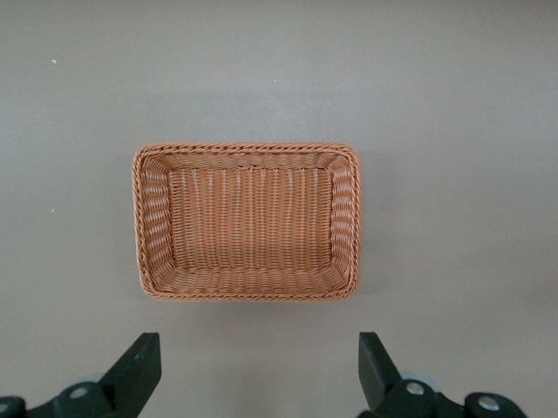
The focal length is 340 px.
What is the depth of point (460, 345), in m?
0.609
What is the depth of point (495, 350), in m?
0.611
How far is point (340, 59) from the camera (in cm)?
54.6
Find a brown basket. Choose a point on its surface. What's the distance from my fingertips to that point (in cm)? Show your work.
Where the fingertips would meet: pixel (260, 340), depth ≈ 16.4 cm
Brown basket: pixel (241, 221), depth ≈ 57.5 cm
Forward = object depth − fingertip depth = 57.5 − 16.4 = 41.1 cm
Right of the fingertips ≈ -5.9 cm
Down from the fingertips ≈ -4.7 cm
Total distance = √(forward² + right² + down²) = √(41.1² + (-5.9)² + (-4.7)²) = 41.8 cm
